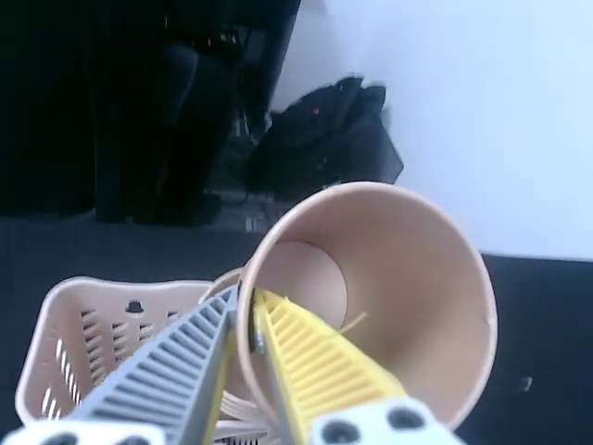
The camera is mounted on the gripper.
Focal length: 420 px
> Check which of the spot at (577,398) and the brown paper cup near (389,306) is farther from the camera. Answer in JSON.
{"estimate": "spot at (577,398)"}
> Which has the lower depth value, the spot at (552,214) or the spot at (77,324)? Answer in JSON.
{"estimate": "spot at (77,324)"}
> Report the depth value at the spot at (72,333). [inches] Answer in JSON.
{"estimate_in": 9.2}
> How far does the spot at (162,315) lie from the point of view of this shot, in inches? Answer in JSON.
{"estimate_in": 10.1}
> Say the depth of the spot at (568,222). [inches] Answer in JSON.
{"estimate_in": 30.0}
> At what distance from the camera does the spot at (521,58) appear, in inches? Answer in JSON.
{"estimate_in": 32.0}
